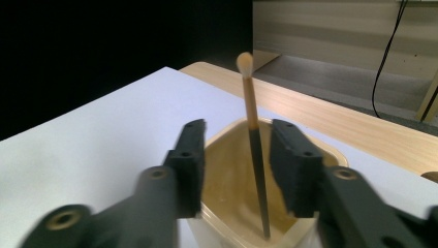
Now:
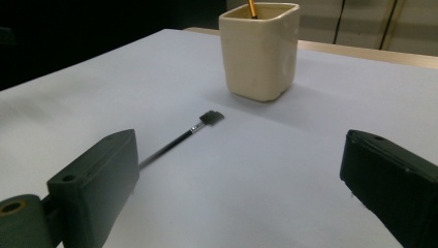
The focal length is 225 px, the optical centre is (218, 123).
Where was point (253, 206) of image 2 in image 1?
out of view
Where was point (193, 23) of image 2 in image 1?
[212, 39]
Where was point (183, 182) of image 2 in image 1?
out of view
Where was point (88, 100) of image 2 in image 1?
[13, 212]
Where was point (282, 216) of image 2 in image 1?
out of view
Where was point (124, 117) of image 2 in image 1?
out of view
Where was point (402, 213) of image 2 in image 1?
on the gripper
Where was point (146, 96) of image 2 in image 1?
hidden
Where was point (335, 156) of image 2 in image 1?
out of view
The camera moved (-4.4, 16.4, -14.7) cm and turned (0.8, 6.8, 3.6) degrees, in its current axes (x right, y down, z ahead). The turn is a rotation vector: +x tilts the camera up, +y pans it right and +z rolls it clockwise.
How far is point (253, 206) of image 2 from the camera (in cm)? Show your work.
Match in image 1: out of view, so can't triangulate
Depth by eye ≈ 19.2 cm
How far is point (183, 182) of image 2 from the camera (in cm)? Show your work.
Match in image 1: out of view, so can't triangulate
Depth by eye ≈ 22.1 cm
